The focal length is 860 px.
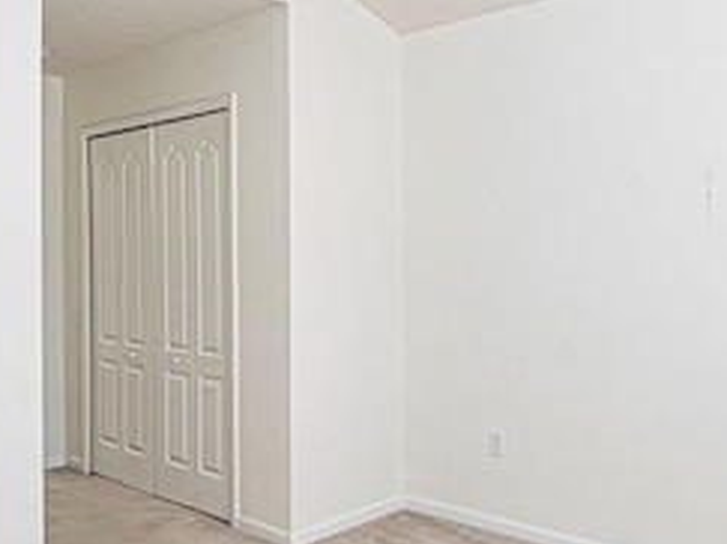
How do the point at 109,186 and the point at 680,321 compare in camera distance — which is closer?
the point at 680,321

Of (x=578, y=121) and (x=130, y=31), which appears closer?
(x=578, y=121)

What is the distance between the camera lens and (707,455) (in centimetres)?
308

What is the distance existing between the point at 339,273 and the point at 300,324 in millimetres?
320

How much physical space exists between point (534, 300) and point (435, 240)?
635mm

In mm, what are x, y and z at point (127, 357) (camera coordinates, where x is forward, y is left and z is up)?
(4913, 1242, -456)

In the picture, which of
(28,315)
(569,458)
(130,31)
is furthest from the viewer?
(130,31)

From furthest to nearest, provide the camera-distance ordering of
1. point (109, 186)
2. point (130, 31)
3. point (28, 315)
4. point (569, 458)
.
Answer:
point (109, 186)
point (130, 31)
point (569, 458)
point (28, 315)

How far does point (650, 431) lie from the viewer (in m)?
3.25

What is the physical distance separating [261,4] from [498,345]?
1.80 meters

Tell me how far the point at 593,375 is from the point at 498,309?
556 mm

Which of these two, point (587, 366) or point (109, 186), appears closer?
point (587, 366)

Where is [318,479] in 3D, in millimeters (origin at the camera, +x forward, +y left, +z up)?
(3901, 171, -918)

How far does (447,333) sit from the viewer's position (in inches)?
159

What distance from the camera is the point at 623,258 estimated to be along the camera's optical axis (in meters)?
3.31

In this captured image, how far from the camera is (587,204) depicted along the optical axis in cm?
343

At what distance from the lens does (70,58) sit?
4.73m

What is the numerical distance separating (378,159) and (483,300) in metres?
0.86

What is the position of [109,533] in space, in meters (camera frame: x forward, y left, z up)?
(4.07, 1.10, -1.16)

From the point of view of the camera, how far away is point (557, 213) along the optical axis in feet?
11.6

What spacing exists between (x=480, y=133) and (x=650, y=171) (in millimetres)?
889

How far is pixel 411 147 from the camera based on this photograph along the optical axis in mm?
4168

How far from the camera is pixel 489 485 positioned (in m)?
3.88
